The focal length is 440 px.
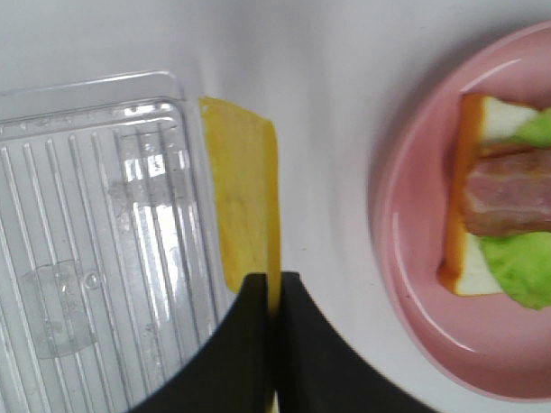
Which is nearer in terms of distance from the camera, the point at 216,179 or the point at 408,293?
the point at 216,179

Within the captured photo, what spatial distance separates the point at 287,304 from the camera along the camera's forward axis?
0.322 ft

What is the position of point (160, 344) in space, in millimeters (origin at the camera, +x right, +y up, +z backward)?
(-65, -79, -257)

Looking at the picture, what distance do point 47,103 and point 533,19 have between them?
265 mm

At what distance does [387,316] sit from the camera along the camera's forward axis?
276 mm

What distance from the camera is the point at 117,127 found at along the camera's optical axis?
230mm

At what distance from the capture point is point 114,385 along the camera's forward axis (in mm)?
256

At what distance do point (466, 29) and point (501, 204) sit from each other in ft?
0.321

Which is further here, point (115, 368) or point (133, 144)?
point (115, 368)

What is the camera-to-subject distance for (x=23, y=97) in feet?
0.724

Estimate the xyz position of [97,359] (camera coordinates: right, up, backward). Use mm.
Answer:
(-99, -85, -253)

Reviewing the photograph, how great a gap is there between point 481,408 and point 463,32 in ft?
0.770

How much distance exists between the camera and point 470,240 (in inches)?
9.43

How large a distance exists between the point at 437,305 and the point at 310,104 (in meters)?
0.138

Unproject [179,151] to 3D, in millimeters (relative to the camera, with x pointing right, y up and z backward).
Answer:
(-51, 30, -237)

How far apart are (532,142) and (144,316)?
8.94 inches

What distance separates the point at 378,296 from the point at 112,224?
0.159 m

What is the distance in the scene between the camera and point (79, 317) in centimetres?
24.7

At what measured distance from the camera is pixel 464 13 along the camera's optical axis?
242 millimetres

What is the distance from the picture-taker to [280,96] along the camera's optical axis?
0.784 feet
